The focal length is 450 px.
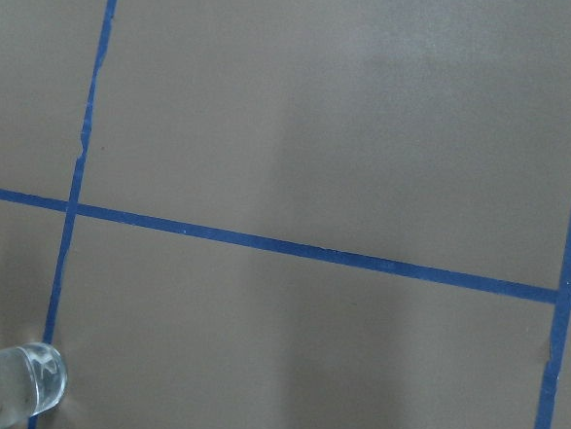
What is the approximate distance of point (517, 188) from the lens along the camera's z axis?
1.056ft

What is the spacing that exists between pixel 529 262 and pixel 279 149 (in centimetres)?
20.2

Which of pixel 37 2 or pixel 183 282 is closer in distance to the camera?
pixel 183 282

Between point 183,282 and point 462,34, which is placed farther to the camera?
point 183,282

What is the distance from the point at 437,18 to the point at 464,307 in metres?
0.22

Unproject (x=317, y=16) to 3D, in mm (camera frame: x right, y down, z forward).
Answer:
(26, -160, 363)

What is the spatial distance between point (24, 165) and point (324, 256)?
0.969 feet

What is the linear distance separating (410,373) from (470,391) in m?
0.04

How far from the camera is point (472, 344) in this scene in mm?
323

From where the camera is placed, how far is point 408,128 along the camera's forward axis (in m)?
0.34

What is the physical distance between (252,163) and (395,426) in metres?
0.23

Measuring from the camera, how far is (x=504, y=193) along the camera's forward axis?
12.74 inches

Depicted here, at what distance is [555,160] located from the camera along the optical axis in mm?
317

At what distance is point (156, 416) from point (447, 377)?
0.24 m

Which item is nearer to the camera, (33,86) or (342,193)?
(342,193)

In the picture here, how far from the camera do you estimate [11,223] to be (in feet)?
1.38

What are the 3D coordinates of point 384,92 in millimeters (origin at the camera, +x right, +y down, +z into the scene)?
(76, -94, 347)

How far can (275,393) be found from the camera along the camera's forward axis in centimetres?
35.3

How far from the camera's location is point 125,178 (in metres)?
0.40

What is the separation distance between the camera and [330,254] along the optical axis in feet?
1.15

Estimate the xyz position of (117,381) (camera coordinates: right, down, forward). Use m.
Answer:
(-0.145, 0.144, 0.385)
